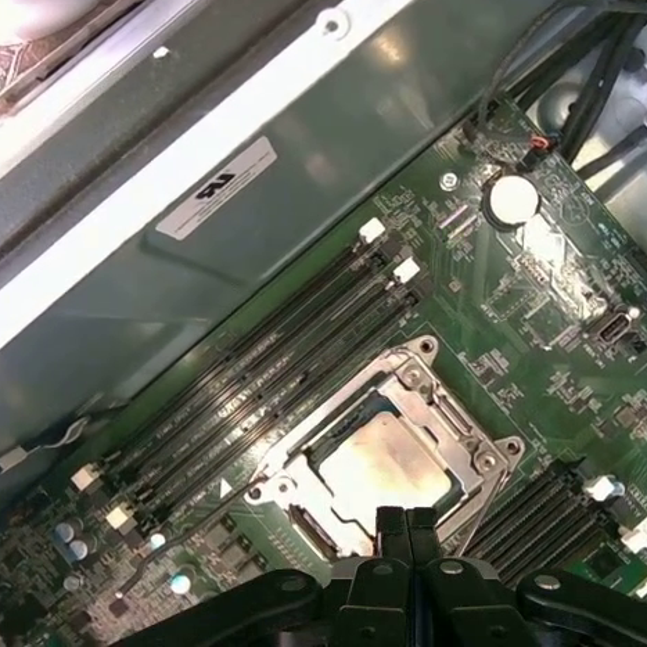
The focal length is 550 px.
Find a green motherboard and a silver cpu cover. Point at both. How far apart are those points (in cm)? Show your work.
Green motherboard: pixel (567, 355), depth ≈ 23.1 cm
Silver cpu cover: pixel (390, 439), depth ≈ 22.1 cm
Offset across the image ≈ 8.2 cm
Depth offset = 23.1 - 22.1 = 1.0 cm
Distance = sqrt(offset across the image^2 + depth offset^2) = sqrt(8.2^2 + 1.0^2) = 8.3 cm
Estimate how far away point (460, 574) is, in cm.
10.7
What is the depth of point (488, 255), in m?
0.231
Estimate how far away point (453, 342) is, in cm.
23.0
